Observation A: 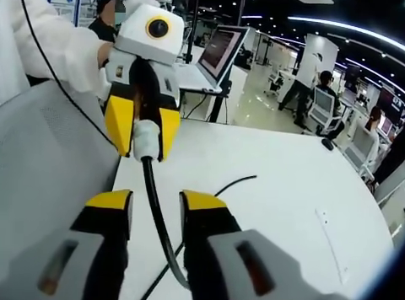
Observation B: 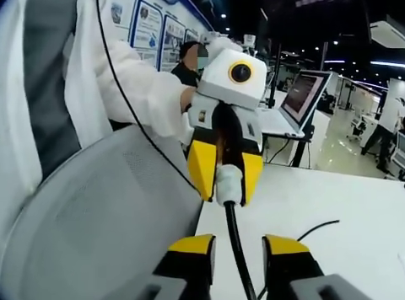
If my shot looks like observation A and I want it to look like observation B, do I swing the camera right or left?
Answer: left
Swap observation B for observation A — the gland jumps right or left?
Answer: left
